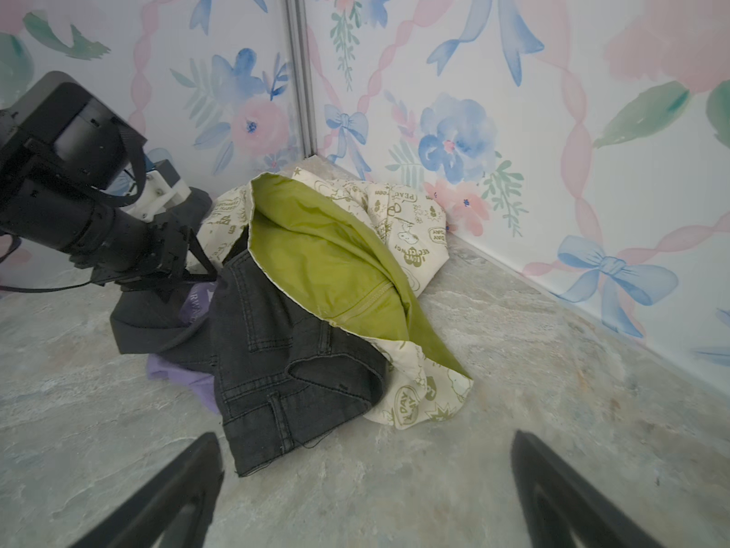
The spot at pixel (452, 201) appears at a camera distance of 0.592 m.
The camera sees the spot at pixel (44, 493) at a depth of 0.322 m.
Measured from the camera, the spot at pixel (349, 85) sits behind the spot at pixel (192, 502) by 0.557 m.
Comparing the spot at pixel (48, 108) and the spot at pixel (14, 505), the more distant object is the spot at pixel (14, 505).
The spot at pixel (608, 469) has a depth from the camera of 0.344 m.
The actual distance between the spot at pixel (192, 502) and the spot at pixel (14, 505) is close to 0.426 m.
